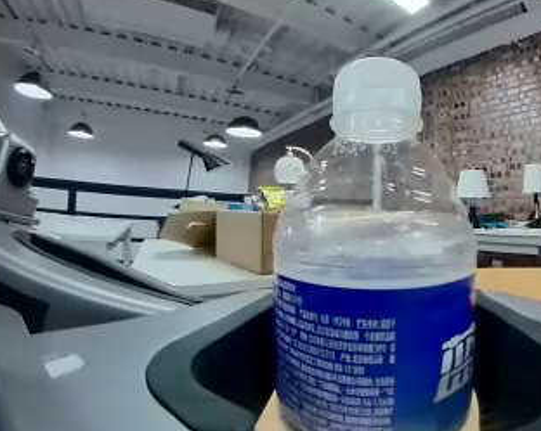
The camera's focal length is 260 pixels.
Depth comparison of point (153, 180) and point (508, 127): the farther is point (153, 180).
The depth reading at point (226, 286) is 0.56 meters.
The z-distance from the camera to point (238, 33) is 2.71 meters.
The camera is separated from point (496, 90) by 1.46 meters.
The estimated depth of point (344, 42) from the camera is 2.43 meters.
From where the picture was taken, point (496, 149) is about 1.54 meters away.
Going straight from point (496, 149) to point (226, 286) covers 2.24 meters.
